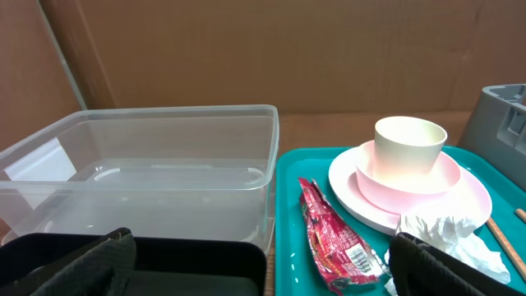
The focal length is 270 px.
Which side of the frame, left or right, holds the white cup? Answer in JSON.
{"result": "right"}
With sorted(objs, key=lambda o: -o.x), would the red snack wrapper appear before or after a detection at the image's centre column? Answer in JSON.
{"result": "before"}
